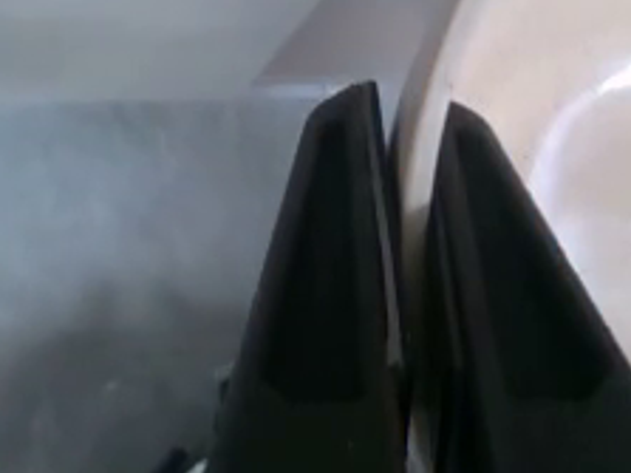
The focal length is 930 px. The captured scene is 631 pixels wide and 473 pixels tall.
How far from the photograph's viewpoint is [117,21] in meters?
0.581

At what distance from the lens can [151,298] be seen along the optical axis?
886 millimetres

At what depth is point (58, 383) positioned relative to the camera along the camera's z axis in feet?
2.806

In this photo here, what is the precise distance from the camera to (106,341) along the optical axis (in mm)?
871

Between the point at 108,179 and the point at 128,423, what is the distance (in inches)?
9.00

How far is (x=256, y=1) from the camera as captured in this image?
1.890 feet

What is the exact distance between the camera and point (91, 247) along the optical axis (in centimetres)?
87.4

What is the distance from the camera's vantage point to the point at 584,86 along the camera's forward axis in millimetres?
158

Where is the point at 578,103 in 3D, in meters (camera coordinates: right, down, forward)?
(0.046, -0.023, 0.158)

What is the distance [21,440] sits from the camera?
84.2 cm

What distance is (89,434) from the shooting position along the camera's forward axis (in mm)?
859

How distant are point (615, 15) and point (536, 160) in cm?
2.8

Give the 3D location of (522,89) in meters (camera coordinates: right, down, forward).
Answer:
(0.034, -0.024, 0.150)

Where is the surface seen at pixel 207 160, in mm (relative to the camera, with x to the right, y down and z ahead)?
(-106, -77, 913)
